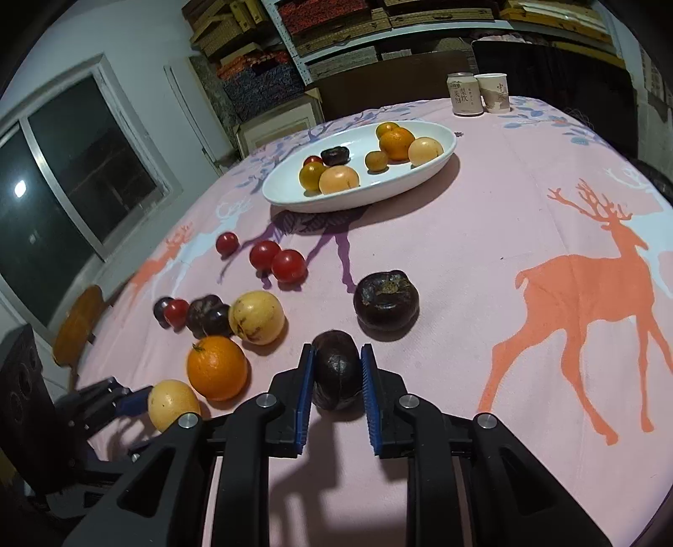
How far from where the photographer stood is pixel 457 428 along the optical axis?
69 mm

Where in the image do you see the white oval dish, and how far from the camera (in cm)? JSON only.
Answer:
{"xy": [438, 161], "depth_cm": 21.1}

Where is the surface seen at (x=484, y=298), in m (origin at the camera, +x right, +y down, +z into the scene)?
(0.091, 0.008, 0.143)

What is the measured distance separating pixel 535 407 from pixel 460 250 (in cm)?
12.2

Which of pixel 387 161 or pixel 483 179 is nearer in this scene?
pixel 483 179

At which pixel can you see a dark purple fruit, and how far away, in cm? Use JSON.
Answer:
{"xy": [337, 366], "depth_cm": 11.7}

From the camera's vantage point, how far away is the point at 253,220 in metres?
0.342

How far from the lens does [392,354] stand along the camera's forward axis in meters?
0.145

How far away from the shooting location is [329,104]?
1182 millimetres

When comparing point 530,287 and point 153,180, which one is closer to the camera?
point 530,287

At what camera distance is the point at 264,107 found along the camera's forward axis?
1359mm

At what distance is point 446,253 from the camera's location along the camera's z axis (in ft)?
0.588

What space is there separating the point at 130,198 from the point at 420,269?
158.3 cm

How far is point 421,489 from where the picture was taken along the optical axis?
0.043 m

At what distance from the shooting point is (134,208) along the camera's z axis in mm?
1062

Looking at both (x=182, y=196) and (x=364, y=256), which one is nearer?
(x=364, y=256)

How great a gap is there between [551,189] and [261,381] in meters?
0.307

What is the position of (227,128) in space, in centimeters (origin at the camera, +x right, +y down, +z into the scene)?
(-76.1, -108.3, 141.8)

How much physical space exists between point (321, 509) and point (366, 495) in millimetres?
25
